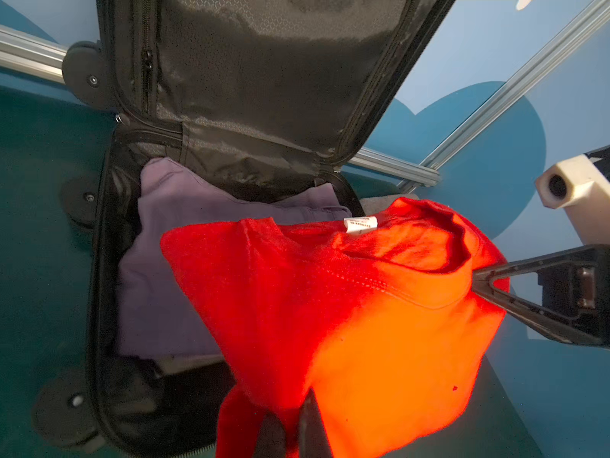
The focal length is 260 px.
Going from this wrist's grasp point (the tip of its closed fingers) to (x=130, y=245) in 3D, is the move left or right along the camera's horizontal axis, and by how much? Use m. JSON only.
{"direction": "left", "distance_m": 0.183}

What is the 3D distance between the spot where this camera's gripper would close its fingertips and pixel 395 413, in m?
0.122

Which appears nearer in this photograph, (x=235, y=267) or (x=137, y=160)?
(x=235, y=267)

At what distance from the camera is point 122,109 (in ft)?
0.909

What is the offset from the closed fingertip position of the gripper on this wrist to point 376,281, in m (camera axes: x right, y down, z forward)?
(0.050, -0.024, 0.069)

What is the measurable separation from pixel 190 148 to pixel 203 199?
0.062m

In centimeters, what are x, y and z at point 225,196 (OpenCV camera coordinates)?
(-11.6, -4.2, 36.5)

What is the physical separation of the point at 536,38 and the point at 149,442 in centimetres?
84.2

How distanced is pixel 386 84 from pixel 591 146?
1.451ft

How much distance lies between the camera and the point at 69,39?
337 millimetres

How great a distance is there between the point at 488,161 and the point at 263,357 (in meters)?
0.759

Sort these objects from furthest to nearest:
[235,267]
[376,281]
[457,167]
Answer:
[457,167] > [376,281] > [235,267]

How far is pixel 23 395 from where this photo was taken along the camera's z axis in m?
0.205

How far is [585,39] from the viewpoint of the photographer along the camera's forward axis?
543 millimetres

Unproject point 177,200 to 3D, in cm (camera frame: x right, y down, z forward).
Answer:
(-15.9, -3.2, 30.9)

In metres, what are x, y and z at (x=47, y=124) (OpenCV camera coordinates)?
(-0.350, -0.133, 0.330)

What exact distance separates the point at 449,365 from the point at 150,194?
0.336 metres

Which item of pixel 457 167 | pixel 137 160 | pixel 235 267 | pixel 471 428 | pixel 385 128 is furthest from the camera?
pixel 457 167

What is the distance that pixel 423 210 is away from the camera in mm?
254

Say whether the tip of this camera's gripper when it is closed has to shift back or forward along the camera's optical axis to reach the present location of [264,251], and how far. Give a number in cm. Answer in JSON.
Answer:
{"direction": "forward", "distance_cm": 4.8}

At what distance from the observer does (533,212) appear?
1.933ft

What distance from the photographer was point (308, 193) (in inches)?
16.96

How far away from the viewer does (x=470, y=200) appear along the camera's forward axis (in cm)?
68.7

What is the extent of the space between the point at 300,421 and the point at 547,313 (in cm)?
22.2

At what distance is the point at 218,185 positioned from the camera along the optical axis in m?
0.373

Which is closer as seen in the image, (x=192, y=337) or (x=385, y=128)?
(x=192, y=337)

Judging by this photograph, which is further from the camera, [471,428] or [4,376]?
[471,428]
